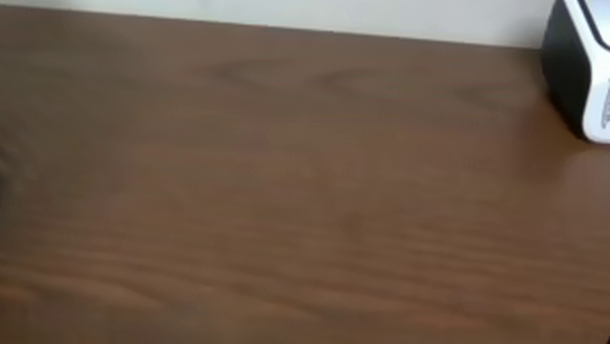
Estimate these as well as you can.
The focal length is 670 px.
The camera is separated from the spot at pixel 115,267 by 34 cm.
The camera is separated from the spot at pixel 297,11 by 60 cm.
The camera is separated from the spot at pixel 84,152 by 42 cm.
